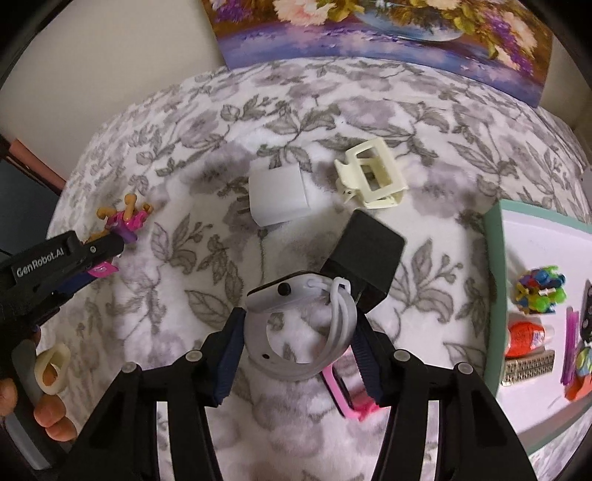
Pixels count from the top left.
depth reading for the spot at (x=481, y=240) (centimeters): 14.3
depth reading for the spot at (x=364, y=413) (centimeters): 11.7
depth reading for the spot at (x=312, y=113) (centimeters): 19.6
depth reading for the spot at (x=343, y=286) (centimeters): 11.2
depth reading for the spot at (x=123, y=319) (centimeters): 18.7
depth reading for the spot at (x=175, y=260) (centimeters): 19.3
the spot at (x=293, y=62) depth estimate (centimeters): 25.8
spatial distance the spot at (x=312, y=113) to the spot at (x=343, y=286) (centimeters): 17.9
